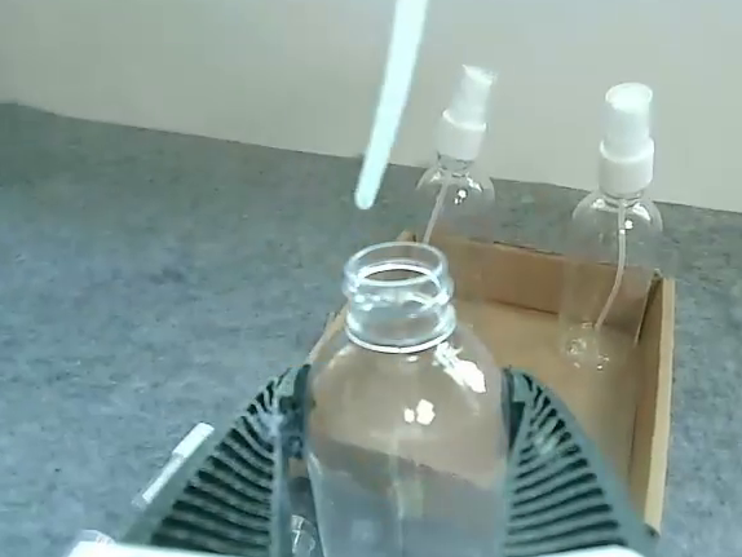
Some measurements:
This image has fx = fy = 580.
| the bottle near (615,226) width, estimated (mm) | 40 |
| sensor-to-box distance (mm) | 286 |
